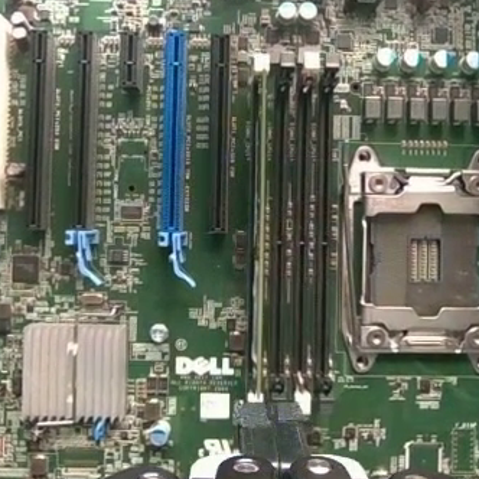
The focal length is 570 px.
Q: Which horizontal direction in the image must a gripper holding the ribbed heatsink go to deliver it to the silver processor socket, left or right?
a: left
b: right
A: b
Q: If the photo were a map with north at the top, would the silver processor socket be north of the ribbed heatsink?
a: yes
b: no
A: a
Q: To hide the ribbed heatsink, which half of the photo should you cover, the right or left?
a: right
b: left
A: b
